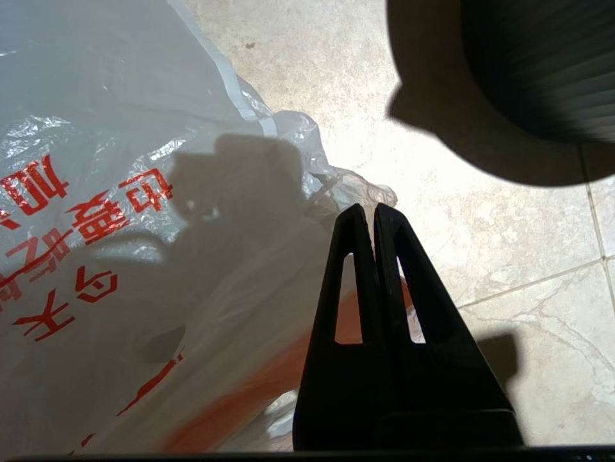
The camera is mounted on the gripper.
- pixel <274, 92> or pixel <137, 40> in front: pixel <137, 40>
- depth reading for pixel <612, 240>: 33 centimeters
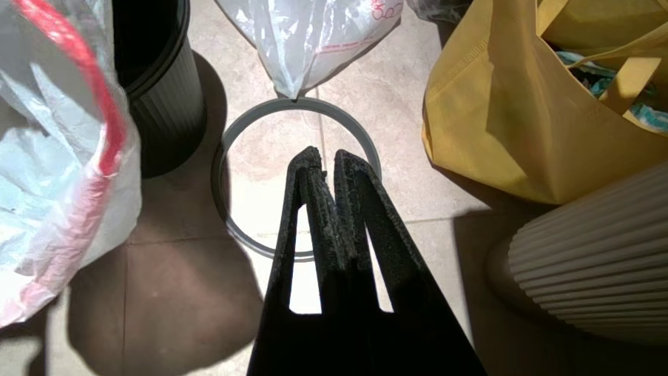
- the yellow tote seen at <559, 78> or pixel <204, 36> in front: the yellow tote seen at <559, 78>
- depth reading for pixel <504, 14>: 51 centimeters
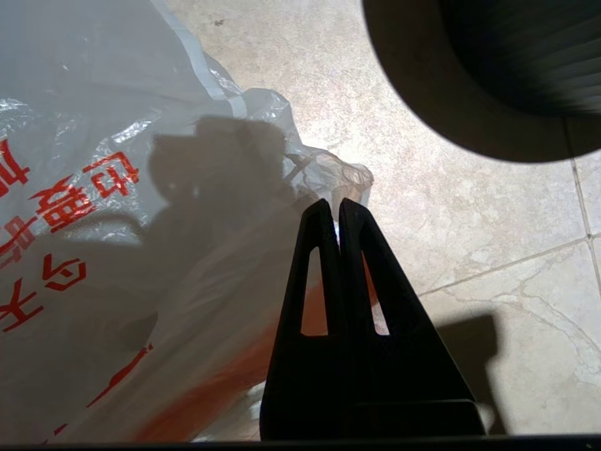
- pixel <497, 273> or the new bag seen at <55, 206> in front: the new bag seen at <55, 206>
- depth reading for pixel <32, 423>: 19 centimeters
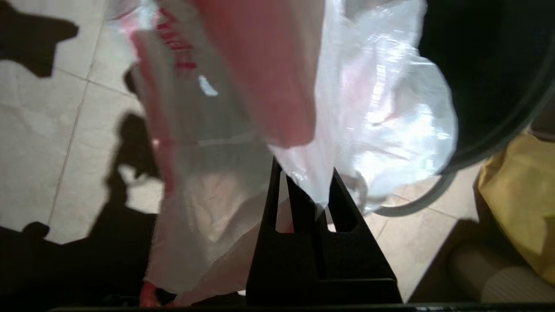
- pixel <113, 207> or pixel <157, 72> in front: pixel <157, 72>
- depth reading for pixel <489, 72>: 29 centimeters
